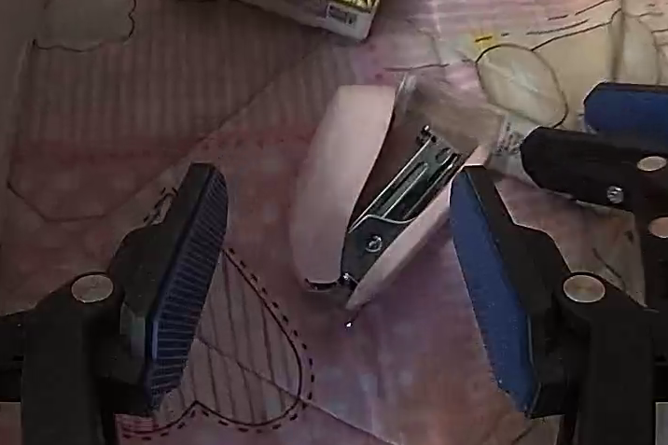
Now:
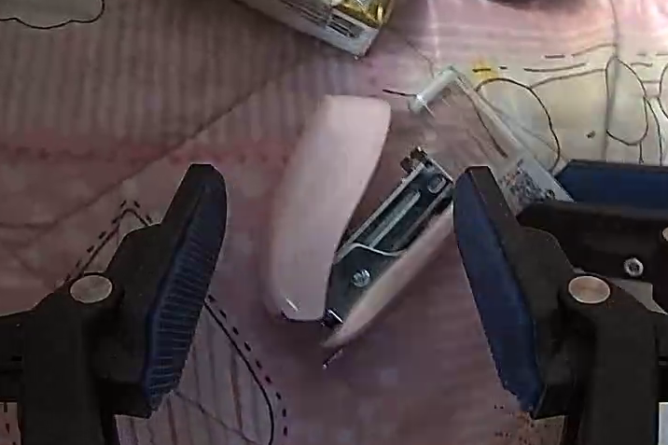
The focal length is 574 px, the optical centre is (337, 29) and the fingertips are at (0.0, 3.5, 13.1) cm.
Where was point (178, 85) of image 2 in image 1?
[202, 85]
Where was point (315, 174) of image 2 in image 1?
[326, 156]
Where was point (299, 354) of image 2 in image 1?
[323, 310]
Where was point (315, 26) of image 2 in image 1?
[318, 18]
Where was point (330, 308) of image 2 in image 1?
[346, 272]
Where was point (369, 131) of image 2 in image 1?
[373, 114]
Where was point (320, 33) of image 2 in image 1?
[323, 23]
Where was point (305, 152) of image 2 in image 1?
[317, 134]
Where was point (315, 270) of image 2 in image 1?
[330, 240]
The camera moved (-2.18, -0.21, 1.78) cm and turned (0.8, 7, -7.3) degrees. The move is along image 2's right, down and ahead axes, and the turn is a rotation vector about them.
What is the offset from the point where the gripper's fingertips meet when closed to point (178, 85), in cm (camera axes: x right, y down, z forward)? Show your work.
Same point in image 1: (202, 85)
Lens distortion: small
Corrected for the turn = (202, 85) rotated by (-0.8, -7, 7.3) degrees = (118, 72)
Shift in x = 118 − 178 = -60 px
Pixels from centre = 118 − 337 = -219 px
Depth = (focal length × move right − pixels from centre × move ahead) ÷ shift = (574 × (-2.18) − (-219) × 1.78) ÷ (-60) = (-1251.32 − (-389.82)) ÷ (-60) = -861.5 ÷ (-60) = 14.4 cm
Right of the camera = (x − centre x) × depth ÷ focal length = (178 − 337) × 14.4 ÷ 574 = -4.0 cm
Down from the camera = (y − centre y) × depth ÷ focal length = (85 − 29) × 14.4 ÷ 574 = 1.4 cm
From the fingertips = (right, down, depth) − fingertips = (-4.0, 1.4, 14.4) − (0.0, 3.5, 13.1) = (-4.0, -2.1, 1.3) cm
If I closed now, would that point be between the fingertips? no
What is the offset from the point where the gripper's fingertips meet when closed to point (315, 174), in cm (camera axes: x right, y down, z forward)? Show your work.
Same point in image 1: (326, 156)
Lens distortion: small
Corrected for the turn = (326, 156) rotated by (-0.8, -7, 7.3) degrees = (238, 159)
Shift in x = 238 − 315 = -77 px
Pixels from centre = 238 − 337 = -99 px
Depth = (focal length × move right − pixels from centre × move ahead) ÷ shift = (574 × (-2.18) − (-99) × 1.78) ÷ (-77) = (-1251.32 − (-176.22)) ÷ (-77) = -1075.1 ÷ (-77) = 14.0 cm
Right of the camera = (x − centre x) × depth ÷ focal length = (315 − 337) × 14.0 ÷ 574 = -0.5 cm
Down from the camera = (y − centre y) × depth ÷ focal length = (174 − 29) × 14.0 ÷ 574 = 3.5 cm
From the fingertips = (right, down, depth) − fingertips = (-0.5, 3.5, 14.0) − (0.0, 3.5, 13.1) = (-0.5, 0.0, 0.9) cm
If I closed now, would that point be between the fingertips? maybe
